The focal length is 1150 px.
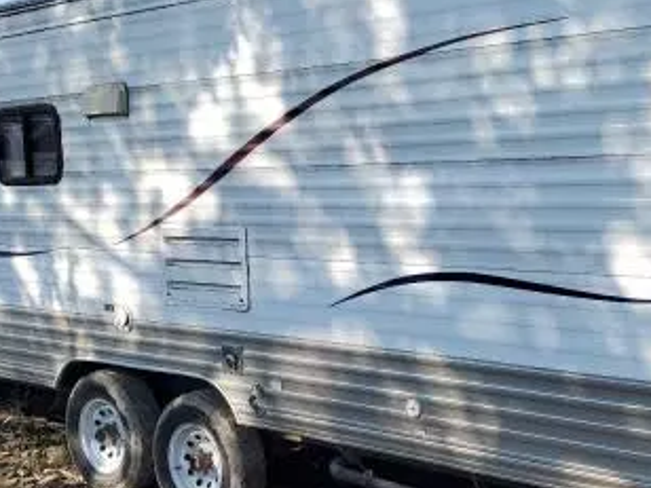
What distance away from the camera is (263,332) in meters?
5.61

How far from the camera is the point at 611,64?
419 cm

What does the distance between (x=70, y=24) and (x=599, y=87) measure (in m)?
3.39

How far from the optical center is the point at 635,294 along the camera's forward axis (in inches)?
166

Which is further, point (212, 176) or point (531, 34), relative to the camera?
point (212, 176)

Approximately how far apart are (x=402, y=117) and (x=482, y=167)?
1.56 ft

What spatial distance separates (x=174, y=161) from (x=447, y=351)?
193cm

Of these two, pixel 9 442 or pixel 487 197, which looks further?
pixel 9 442

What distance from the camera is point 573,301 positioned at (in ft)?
14.5

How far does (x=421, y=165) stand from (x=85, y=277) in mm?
2521

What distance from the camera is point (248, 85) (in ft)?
18.3

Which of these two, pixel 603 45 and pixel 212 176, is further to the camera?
pixel 212 176

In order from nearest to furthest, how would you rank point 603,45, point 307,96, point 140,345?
point 603,45
point 307,96
point 140,345

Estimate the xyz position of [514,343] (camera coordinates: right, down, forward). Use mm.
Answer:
(761, 400, 4616)

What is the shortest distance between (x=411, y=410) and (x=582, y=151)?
4.62 ft

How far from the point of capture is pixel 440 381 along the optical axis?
4.88 meters

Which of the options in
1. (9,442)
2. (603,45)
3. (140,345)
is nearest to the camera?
(603,45)

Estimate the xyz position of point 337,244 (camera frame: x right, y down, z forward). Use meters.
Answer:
(0.05, 0.00, 5.23)

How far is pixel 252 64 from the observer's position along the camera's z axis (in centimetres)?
554

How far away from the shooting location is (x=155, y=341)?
20.5ft

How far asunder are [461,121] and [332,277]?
1.01 m

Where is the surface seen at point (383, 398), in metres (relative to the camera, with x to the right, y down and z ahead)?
(0.26, 0.69, 5.10)

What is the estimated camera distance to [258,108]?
552cm
